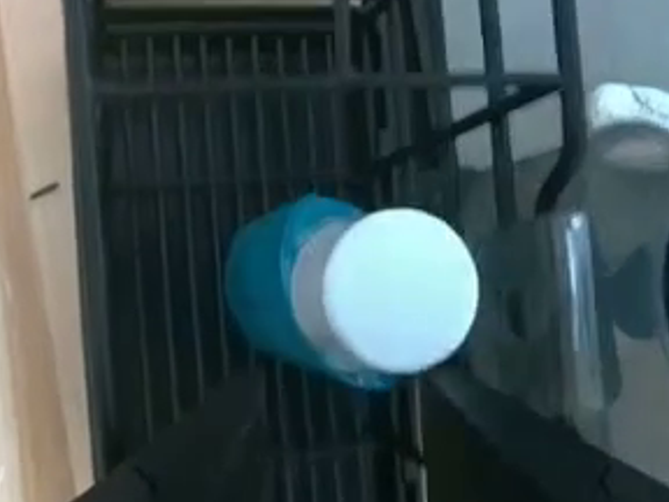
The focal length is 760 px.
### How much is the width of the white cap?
roughly 2.1 centimetres

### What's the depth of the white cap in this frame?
Its depth is about 9.7 centimetres.

